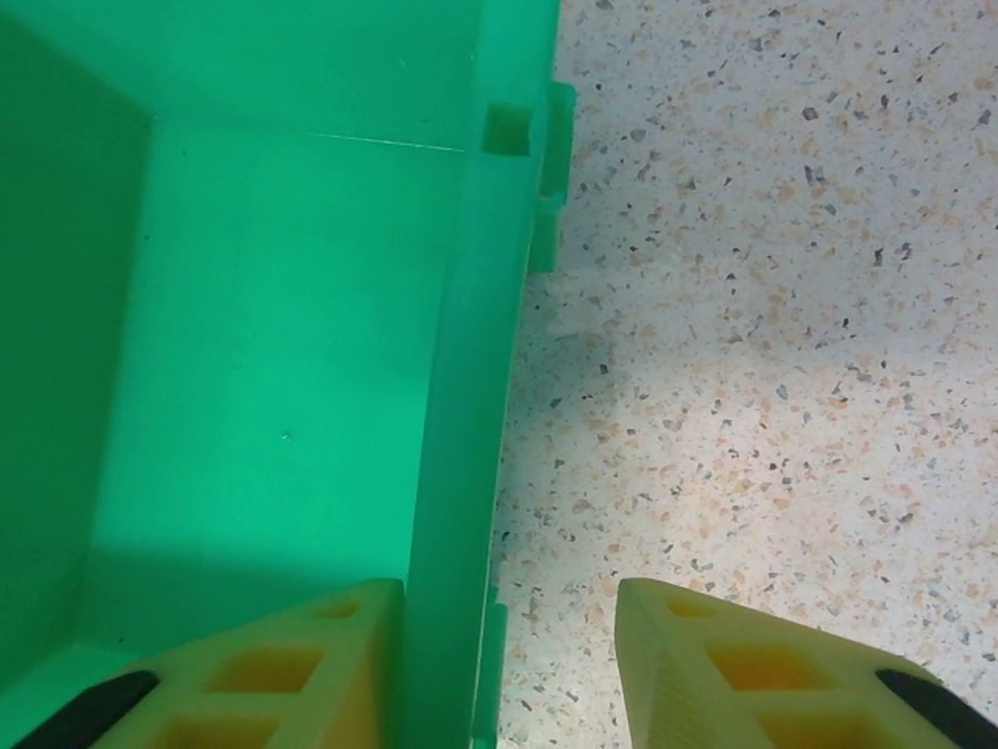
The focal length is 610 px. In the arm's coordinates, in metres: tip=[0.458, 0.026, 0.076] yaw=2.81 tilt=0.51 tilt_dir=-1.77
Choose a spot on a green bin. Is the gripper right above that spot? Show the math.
Green bin: at (468, 390)
Going straight down, the gripper lands at: (510, 607)
Gap right in the picture ≈ -0.004 m
Gap up in the picture ≈ 0.033 m
Picture right, in the arm's axes = (cos(yaw), sin(yaw)) = (cos(2.81), sin(2.81)) = (-0.946, 0.326)
Picture up, in the arm's axes = (-sin(yaw), cos(yaw)) = (-0.326, -0.946)
Move = gap right × picture right + gap up × picture up = -0.004 × (-0.946, 0.326) + 0.033 × (-0.326, -0.946) = (-0.007, -0.033) m
Goal = tip + move = (0.458, 0.026) + (-0.007, -0.033) = (0.451, -0.007) m
Length of the move = √((-0.007)² + (-0.033)²) = 0.034 m
Lined up (within 0.02 m)? 0.034 ≥ 0.02, so no
